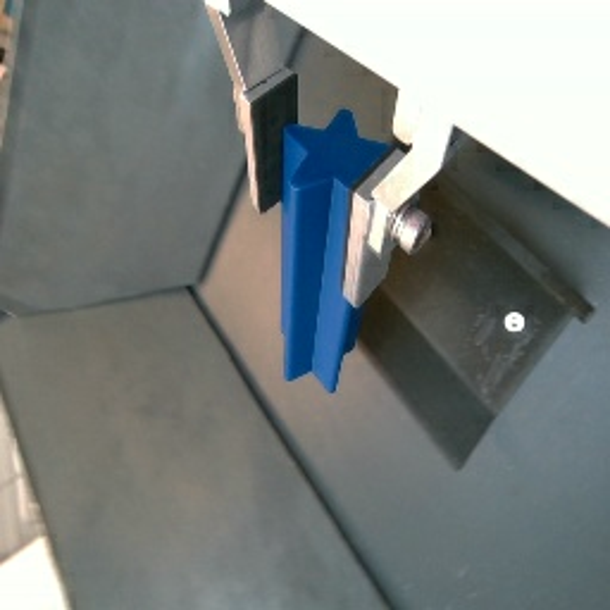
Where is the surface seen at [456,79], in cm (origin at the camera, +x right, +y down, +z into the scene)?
(2.9, -3.1, 6.8)

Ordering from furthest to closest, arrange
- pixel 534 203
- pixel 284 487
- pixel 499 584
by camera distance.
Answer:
pixel 284 487 → pixel 499 584 → pixel 534 203

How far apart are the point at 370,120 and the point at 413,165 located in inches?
8.61

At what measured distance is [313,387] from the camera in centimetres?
34.1

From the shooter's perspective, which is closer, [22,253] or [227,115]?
[227,115]

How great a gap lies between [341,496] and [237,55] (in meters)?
0.288

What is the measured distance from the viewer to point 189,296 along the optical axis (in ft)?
1.385

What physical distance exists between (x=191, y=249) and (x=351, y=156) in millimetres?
299

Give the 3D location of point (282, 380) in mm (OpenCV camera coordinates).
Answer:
(-15, 55, 363)

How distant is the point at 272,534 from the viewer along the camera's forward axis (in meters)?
0.323

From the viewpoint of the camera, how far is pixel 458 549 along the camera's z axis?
27.4 centimetres

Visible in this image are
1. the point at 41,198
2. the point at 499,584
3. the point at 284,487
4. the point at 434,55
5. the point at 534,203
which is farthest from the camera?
the point at 41,198

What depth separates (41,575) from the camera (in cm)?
31.8

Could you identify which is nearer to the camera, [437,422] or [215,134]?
[437,422]

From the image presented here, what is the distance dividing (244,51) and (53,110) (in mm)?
317

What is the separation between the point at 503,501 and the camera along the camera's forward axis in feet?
0.837

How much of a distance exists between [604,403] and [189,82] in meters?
0.364

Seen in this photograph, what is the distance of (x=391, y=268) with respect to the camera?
0.286 meters

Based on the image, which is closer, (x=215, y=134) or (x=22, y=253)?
(x=215, y=134)

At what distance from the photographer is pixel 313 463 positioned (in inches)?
13.58

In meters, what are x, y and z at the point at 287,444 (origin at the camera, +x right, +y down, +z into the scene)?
(-0.011, 0.102, 0.361)

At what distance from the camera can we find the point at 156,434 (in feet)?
1.188
